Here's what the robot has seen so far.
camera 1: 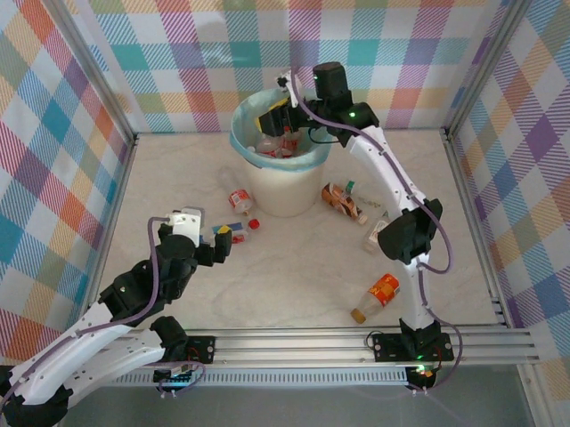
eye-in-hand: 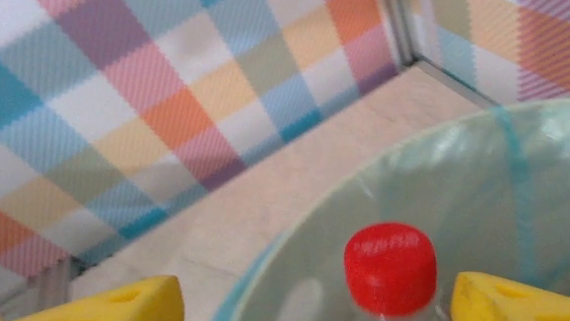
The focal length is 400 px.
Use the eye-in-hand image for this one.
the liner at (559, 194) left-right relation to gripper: Right.
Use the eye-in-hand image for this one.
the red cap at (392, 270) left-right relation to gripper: Right.
